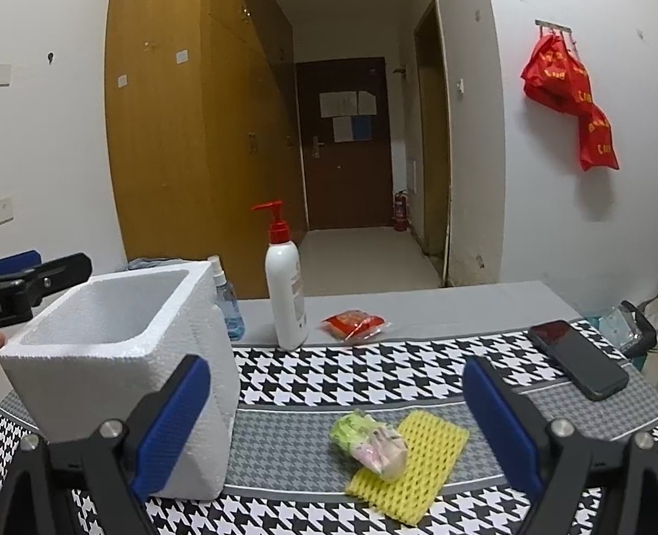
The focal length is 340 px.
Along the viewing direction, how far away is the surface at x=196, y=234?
Looks like 151.7 centimeters.
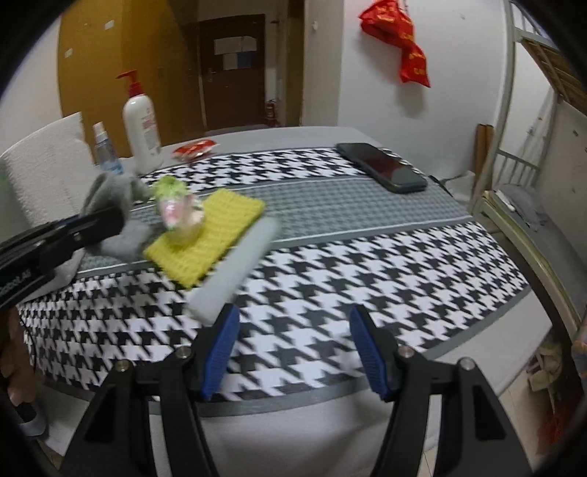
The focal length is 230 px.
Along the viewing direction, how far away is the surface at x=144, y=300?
Looks like 15.1 centimeters.
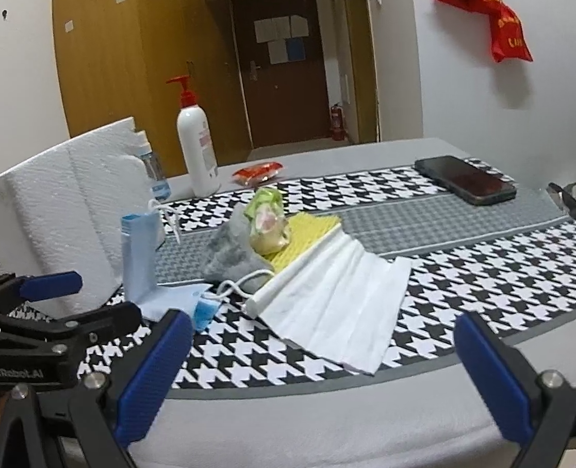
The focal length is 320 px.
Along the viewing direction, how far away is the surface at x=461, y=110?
Looks like 124.6 centimeters.
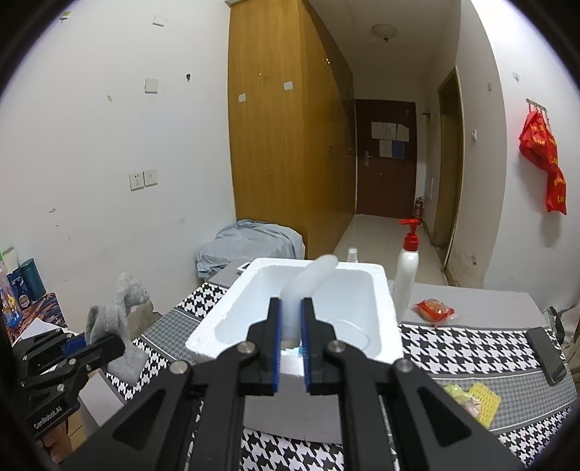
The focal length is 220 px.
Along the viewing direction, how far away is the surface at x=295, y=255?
Looks like 147.8 centimeters.
